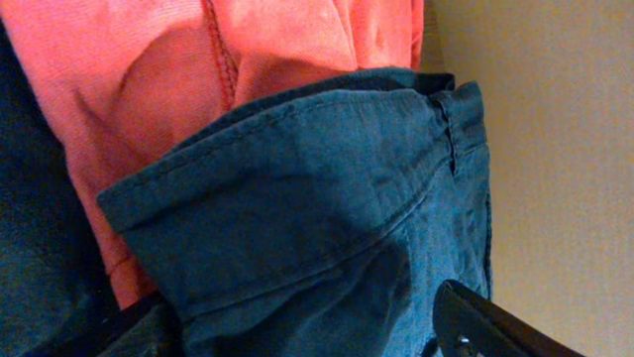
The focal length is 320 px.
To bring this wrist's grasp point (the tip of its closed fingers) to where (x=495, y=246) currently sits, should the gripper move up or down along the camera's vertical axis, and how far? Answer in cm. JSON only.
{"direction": "down", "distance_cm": 3.4}

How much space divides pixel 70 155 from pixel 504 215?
336mm

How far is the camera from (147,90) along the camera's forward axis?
86 mm

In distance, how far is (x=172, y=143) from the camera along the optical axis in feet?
0.295

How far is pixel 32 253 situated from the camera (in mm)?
77

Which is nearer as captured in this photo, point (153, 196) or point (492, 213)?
point (153, 196)

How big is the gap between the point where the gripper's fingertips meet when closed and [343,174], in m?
0.037

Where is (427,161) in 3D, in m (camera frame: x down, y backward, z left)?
(-0.007, -0.139, -0.049)

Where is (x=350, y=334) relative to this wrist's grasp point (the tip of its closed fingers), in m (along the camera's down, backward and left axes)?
(0.012, -0.001, -0.011)

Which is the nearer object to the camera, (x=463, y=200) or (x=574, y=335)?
(x=463, y=200)

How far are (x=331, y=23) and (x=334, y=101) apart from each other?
0.101 feet

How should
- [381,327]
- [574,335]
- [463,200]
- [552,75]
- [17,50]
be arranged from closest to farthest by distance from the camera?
[17,50], [381,327], [463,200], [552,75], [574,335]

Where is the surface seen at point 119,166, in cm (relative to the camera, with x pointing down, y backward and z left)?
(-0.3, -8.6, 5.2)

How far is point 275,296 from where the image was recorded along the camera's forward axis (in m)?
0.085

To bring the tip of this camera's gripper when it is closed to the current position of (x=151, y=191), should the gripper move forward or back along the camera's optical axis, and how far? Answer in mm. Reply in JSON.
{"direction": "back", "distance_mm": 18}

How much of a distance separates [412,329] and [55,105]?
12.8cm

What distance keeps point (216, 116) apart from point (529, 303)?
1.175 feet

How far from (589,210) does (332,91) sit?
11.02 inches

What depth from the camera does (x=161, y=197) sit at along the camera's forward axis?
0.253ft

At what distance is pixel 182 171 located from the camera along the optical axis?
0.255 feet

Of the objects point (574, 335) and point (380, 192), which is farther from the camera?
point (574, 335)

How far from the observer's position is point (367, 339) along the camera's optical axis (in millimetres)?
98

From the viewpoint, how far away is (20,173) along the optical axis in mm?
75

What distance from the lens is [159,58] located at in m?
0.086

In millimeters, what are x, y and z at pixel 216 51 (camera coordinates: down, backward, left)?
(-37, -93, 28)

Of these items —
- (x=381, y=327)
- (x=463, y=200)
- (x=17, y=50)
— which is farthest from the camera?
(x=463, y=200)

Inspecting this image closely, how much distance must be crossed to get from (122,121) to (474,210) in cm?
19.2
